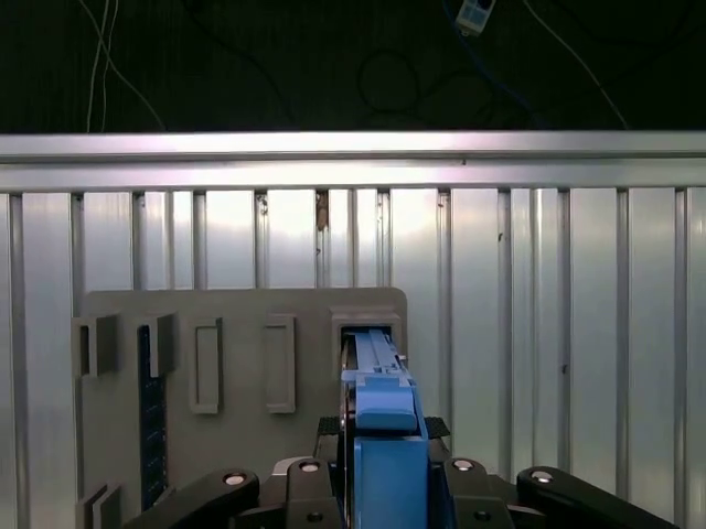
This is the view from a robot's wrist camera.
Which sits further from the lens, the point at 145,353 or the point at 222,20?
the point at 222,20
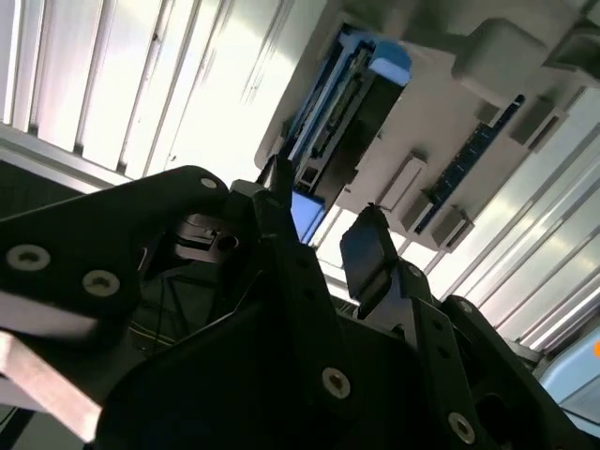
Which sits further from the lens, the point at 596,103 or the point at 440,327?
the point at 596,103
